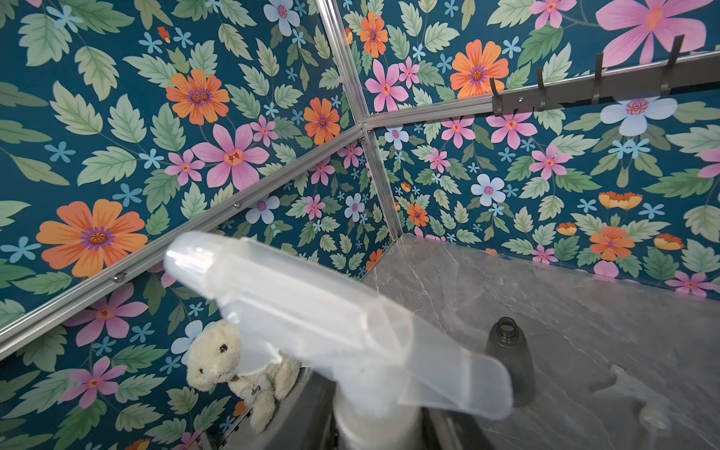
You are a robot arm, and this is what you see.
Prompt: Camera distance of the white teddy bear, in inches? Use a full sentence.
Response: The camera's distance to the white teddy bear comes out to 19.3 in.

